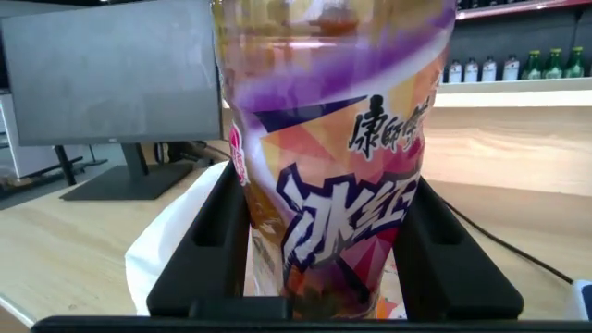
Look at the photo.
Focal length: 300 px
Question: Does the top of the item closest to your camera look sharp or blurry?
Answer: Blurry

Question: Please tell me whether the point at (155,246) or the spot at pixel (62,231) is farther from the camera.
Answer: the spot at pixel (62,231)

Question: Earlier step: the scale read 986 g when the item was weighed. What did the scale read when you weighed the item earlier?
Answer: 986 g

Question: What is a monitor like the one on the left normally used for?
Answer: It is used to display images and information from a computer.

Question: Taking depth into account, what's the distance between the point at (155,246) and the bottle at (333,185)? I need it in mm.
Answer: ~243 millimetres

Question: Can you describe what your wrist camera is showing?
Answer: A colourful drink bottle with Chinese lettering is held between black gripper fingers above a light wooden surface, with a monitor on the left and shelves of bottles in the background.

